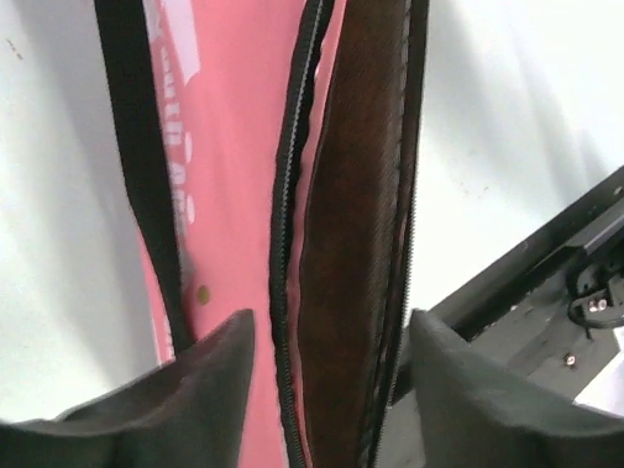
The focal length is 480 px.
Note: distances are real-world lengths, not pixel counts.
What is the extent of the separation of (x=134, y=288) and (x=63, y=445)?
0.213m

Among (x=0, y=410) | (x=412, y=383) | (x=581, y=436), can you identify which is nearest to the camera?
(x=581, y=436)

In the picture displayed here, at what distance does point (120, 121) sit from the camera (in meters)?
0.243

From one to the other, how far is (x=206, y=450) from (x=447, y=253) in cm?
27.7

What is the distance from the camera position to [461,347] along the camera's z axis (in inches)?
4.21

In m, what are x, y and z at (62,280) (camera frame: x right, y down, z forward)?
(-0.119, 0.023, 0.235)

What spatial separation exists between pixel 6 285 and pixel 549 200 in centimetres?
37.7

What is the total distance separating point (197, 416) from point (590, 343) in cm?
42.7

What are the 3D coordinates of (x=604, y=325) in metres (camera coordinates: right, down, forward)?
(0.256, 0.080, 0.404)

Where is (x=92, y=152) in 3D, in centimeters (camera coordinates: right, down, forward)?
(-10.6, -3.9, 24.1)

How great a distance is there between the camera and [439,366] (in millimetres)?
104

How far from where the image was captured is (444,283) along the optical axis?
342mm

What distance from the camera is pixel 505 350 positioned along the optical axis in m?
0.370

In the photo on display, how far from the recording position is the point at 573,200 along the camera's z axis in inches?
15.99

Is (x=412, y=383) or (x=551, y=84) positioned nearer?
(x=412, y=383)

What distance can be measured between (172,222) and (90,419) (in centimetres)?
17.3

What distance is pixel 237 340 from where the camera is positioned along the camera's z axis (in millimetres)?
124

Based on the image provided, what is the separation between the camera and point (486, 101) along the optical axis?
0.353 meters

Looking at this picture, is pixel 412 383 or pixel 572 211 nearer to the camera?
pixel 412 383

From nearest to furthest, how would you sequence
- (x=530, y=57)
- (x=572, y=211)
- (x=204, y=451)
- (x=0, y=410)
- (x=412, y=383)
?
(x=204, y=451)
(x=0, y=410)
(x=412, y=383)
(x=530, y=57)
(x=572, y=211)

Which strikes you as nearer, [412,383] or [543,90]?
[412,383]

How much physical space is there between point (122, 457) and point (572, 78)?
0.443 m

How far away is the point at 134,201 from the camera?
24.5 cm
